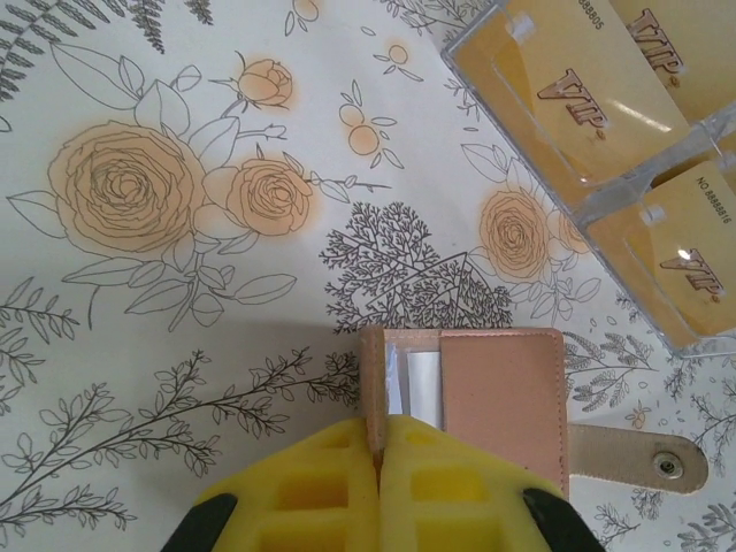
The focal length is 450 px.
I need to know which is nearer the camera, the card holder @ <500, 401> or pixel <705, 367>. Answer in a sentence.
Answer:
Checking the card holder @ <500, 401> against pixel <705, 367>, the one with less depth is the card holder @ <500, 401>.
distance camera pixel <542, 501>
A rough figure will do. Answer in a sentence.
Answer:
Pixel <542, 501> is at a depth of 6 cm.
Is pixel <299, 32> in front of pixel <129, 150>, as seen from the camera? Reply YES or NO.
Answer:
NO.
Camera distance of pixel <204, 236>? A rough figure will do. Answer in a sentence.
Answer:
By my estimate, pixel <204, 236> is 14 cm from the camera.
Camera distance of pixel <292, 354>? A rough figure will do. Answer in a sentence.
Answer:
The range from the camera to pixel <292, 354> is 14 cm.
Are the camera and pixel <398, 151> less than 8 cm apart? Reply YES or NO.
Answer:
NO.
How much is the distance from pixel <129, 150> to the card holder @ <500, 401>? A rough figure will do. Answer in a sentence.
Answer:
The Euclidean distance from pixel <129, 150> to the card holder @ <500, 401> measures 15 cm.
